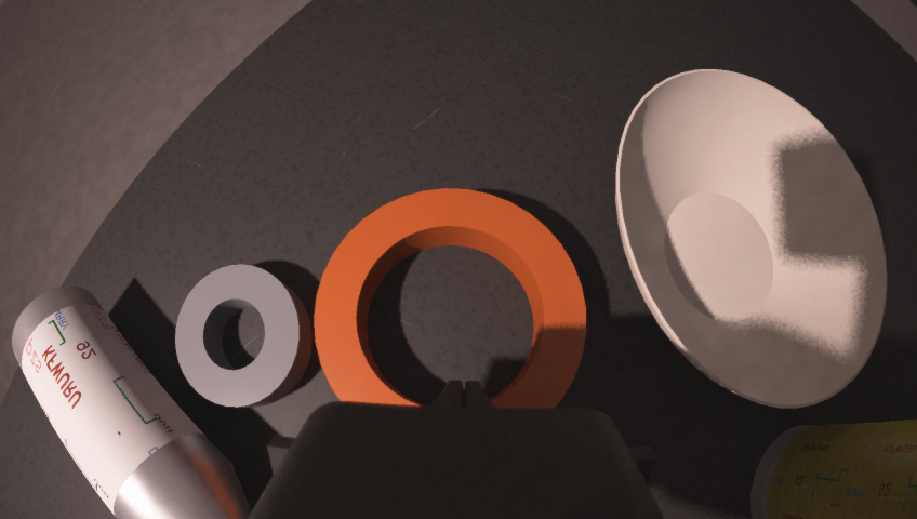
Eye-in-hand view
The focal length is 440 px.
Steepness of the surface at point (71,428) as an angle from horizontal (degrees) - 9 degrees
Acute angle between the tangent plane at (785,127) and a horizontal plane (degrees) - 57 degrees
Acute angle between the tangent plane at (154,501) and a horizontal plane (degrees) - 15 degrees
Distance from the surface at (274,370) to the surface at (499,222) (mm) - 115 millimetres
